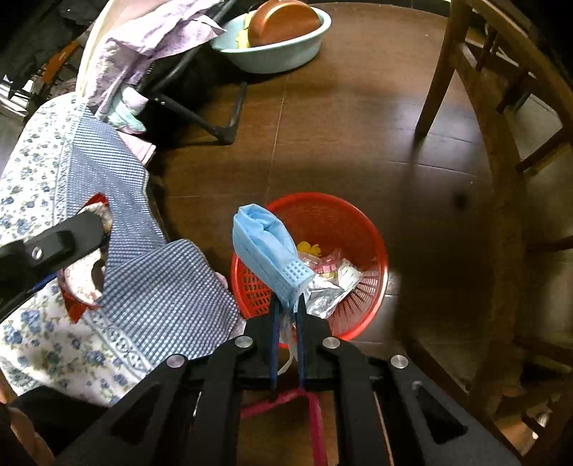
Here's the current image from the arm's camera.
depth at the red basket at pixel <362, 229> (millimetres):
284
deeper of the floral bedsheet at pixel <143, 287> and the blue face mask at pixel <265, 247>:
floral bedsheet
the spot at <406, 173> z-depth (millimetres):
434
camera distance the spot at <193, 218> minus the spot at <346, 325> (millimetres):
283
viewer distance to the spot at <143, 234> (millimetres):
339
farther one between the spot at <347, 366> and the spot at <409, 261>:
spot at <409, 261>
true distance the red basket at pixel <362, 229> to the blue face mask at pixel <265, 247> (millimetres):
204
